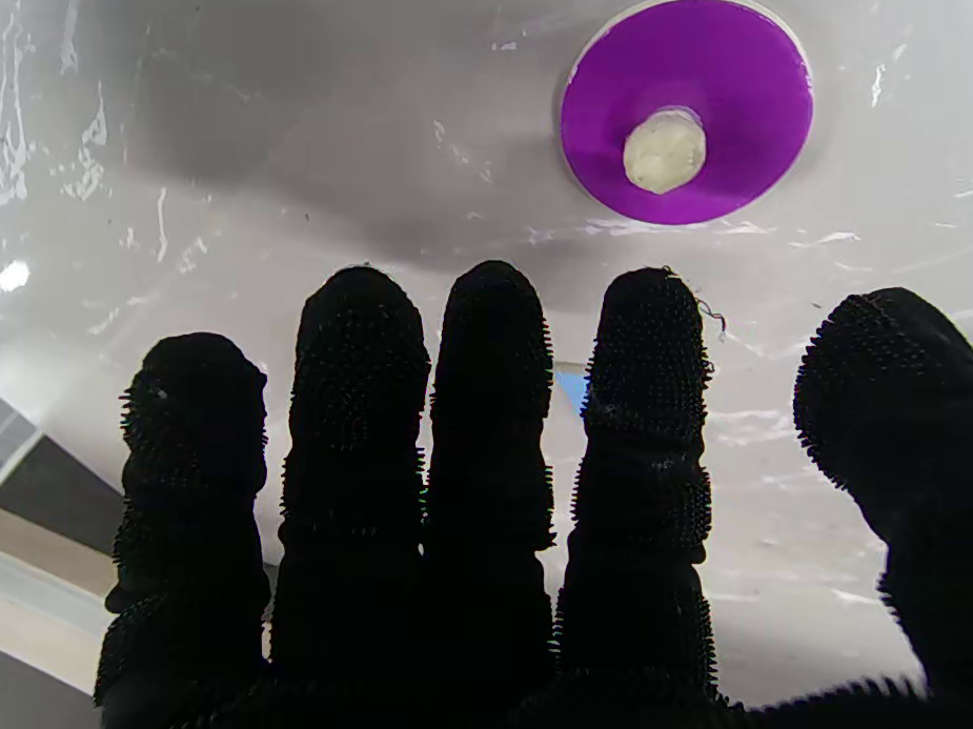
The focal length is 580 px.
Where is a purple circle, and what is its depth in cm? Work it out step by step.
Pixel: (697, 54)
Opposite edges: (561, 110), (812, 110)
Size in pixels = 812 - 561 = 251 px
Real size ≈ 4.2 cm
Depth = focal length × real size / size in pixels = 580 × 4.2 / 251 = 9.7 cm
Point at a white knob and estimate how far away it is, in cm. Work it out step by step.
Pixel: (665, 143)
Opposite edges: (648, 118), (681, 185)
Size in pixels = √((681 - 648)² + (185 - 118)²) = 75 px
Real size ≈ 1.3 cm
Depth = focal length × real size / size in pixels = 580 × 1.3 / 75 = 10.1 cm
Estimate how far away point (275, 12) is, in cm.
11.3
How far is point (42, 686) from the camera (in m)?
0.474
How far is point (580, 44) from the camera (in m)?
0.100
